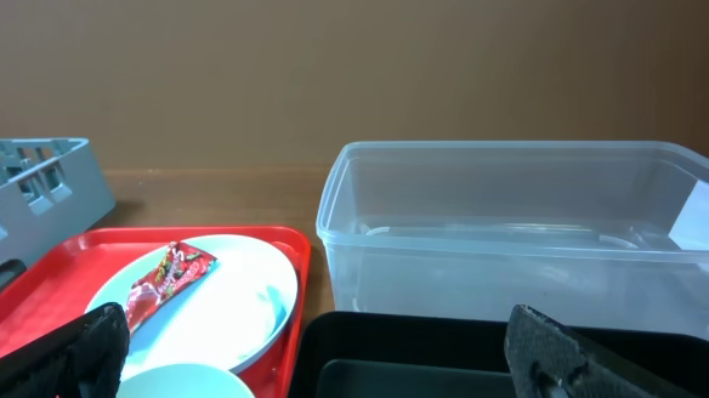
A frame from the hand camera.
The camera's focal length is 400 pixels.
<question>For the TCP to reach the plate at (x=216, y=325), what translation is needed in the TCP frame, in cm? Just the number. Count right and down and forward as positive.</question>
<answer>-8.7, 18.2, 18.0</answer>
<question>Tell me if the red snack wrapper at (x=187, y=262) is further right than the fingers. Answer yes or no.</question>
<answer>No</answer>
<question>Along the direction of approach, how far does the red snack wrapper at (x=187, y=262) lie ahead of the tips, in cm? Just the number.</question>
<answer>25.8</answer>
